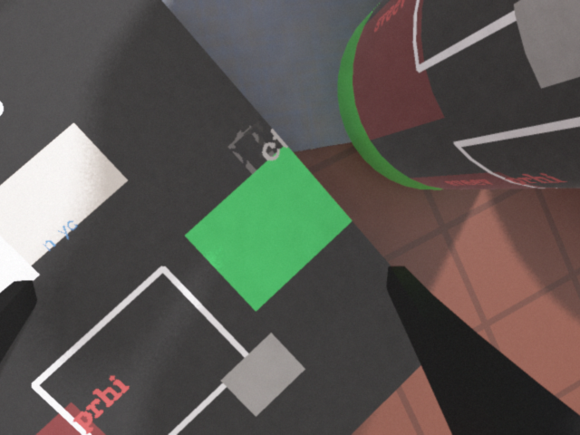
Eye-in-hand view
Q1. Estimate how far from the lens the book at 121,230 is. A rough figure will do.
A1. 13 cm

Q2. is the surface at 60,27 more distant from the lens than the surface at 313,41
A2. no

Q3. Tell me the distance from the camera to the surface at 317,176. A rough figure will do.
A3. 15 cm

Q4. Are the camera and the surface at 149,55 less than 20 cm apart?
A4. yes

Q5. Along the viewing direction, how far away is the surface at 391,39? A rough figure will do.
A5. 11 cm

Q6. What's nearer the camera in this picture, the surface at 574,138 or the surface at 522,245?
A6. the surface at 574,138

